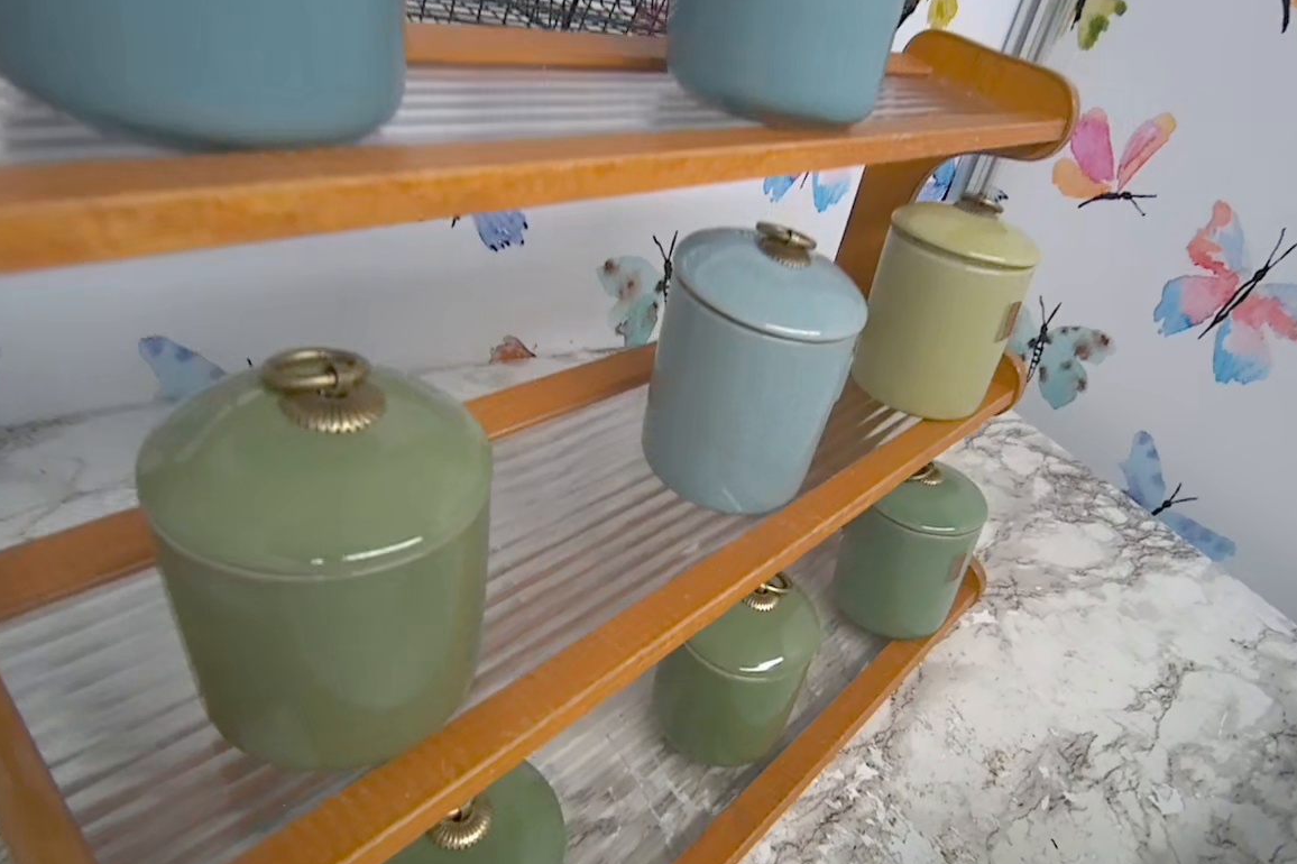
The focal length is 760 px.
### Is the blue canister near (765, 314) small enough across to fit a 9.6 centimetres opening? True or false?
True

